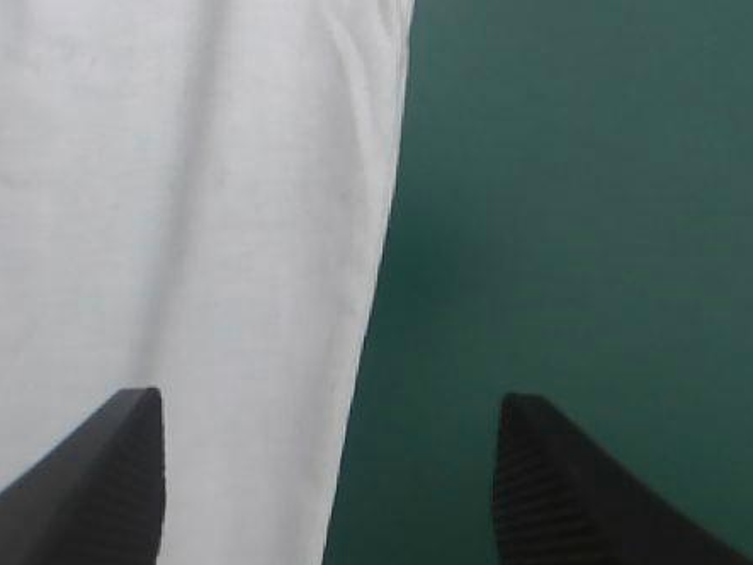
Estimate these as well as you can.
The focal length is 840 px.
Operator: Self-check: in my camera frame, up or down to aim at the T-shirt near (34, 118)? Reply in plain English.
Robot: Up, in its own frame.
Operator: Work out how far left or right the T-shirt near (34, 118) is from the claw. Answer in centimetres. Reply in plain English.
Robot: 7.5 centimetres left.
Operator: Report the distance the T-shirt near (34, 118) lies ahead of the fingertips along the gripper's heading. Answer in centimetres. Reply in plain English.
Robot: 10.9 centimetres forward.
